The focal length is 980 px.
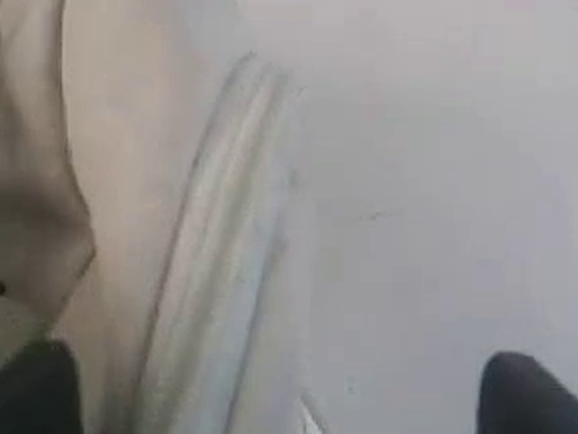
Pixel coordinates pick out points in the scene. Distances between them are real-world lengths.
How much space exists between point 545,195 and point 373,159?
0.07 metres

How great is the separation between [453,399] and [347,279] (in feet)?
0.18

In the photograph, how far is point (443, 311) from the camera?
345mm

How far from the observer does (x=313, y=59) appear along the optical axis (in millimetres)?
415

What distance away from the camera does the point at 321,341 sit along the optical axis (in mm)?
334

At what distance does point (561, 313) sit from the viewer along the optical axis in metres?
0.35

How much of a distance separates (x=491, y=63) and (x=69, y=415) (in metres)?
0.34

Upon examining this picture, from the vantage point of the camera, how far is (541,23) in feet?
1.45

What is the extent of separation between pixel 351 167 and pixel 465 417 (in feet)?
0.35

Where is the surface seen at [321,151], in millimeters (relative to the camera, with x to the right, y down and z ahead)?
(13, -26, 384)

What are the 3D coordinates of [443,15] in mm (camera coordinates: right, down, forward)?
(69, -91, 439)

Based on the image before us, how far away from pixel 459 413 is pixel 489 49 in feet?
0.57

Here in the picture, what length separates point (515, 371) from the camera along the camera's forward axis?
4.44 inches

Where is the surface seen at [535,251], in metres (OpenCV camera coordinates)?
(0.090, 0.012, 0.364)

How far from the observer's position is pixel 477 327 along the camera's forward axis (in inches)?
13.49

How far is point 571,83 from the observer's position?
0.42m

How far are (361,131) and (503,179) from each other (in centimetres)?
5.8

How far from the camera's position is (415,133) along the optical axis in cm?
39.4
